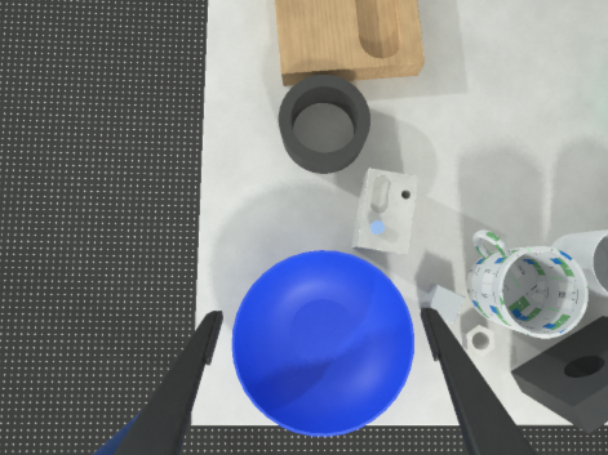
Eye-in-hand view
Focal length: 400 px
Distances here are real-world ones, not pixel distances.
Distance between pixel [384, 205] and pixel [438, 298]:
4.8 inches
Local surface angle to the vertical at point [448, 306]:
90°
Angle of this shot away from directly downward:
5°
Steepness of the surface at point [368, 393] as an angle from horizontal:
54°
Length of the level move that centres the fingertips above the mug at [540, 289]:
9.0 inches
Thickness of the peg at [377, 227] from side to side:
0.6 inches
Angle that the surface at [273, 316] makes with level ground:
33°
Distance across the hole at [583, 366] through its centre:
1.6 inches
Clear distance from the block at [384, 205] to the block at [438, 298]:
2.1 inches
